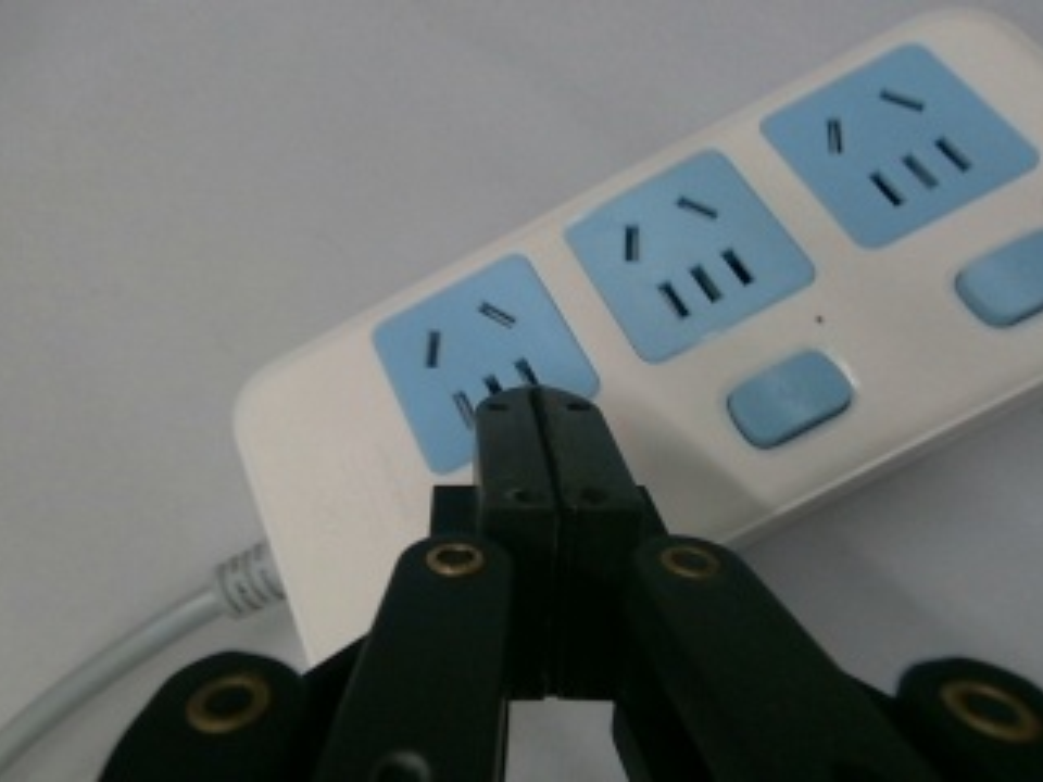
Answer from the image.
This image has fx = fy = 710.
Q1. Without touching the camera, which way should the power strip at pixel [822, 285] be moved sideways so that it's centred horizontally in the frame?
A1. left

Q2. which way should the small blue switch at pixel [796, 392] move sideways to be horizontally centered in the image? one word please.
A2. left

Q3. Can you tell me if the small blue switch at pixel [796, 392] is narrow enough for a gripper that opens to 25 millimetres?
A3. Yes.

